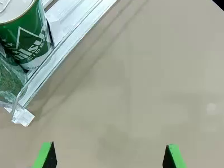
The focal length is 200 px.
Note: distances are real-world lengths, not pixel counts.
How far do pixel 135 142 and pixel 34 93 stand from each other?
0.147m

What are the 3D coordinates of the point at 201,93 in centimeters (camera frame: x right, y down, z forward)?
(13.9, 1.4, 29.6)

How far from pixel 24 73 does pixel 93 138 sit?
12.2 centimetres

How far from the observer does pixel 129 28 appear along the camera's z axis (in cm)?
29.4

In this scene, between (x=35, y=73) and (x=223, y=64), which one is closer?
(x=35, y=73)

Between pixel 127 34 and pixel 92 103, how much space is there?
11.2cm

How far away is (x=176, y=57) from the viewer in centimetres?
29.9

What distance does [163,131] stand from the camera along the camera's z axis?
0.274 m

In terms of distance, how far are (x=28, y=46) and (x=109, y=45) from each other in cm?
13.0

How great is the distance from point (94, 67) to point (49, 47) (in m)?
0.070

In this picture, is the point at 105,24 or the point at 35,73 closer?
the point at 35,73

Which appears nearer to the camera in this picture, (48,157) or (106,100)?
(48,157)

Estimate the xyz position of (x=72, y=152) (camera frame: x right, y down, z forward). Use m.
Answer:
(-0.051, 0.088, 0.248)

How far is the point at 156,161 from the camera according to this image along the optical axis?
0.867ft

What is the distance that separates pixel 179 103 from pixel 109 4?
18.1cm

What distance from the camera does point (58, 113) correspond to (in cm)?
25.4

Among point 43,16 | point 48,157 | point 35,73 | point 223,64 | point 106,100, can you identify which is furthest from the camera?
point 223,64

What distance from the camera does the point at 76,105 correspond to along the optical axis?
26.0cm

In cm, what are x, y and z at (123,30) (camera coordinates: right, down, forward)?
(1.8, -7.9, 29.2)

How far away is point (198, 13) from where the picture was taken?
326mm

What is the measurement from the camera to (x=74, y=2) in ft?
0.930

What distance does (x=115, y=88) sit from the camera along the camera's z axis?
273 millimetres

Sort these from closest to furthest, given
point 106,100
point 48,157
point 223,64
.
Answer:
1. point 48,157
2. point 106,100
3. point 223,64
